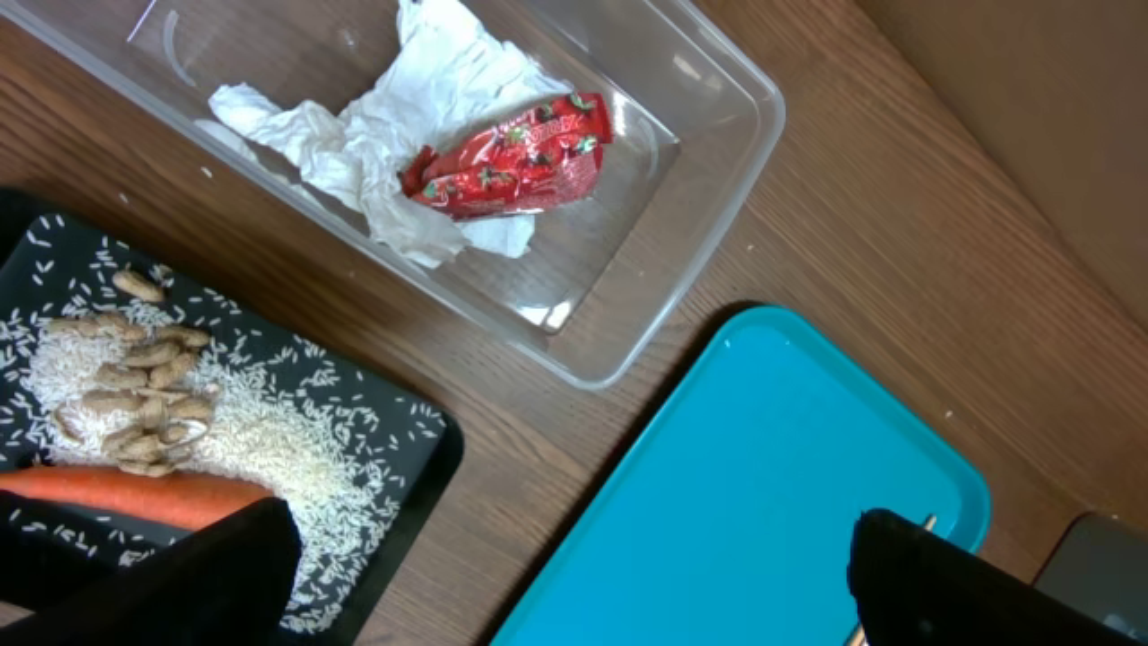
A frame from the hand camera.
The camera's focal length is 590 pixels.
Operator: How wide is the red wrapper at pixel (x=524, y=167) where the fingers would close on it? Measure in metres.
Robot: 0.046 metres.
Operator: Need the red wrapper at pixel (x=524, y=167)'s length. Measure in metres.
Robot: 0.114 metres.
Operator: What depth would a depth sensor at the camera report for the black tray at pixel (x=424, y=460)? Measure in metres.
Robot: 0.369 metres.
Operator: How long would a straight line from the carrot at pixel (x=185, y=501) to the red wrapper at pixel (x=524, y=167) be? Measure in metres.
Robot: 0.263 metres.
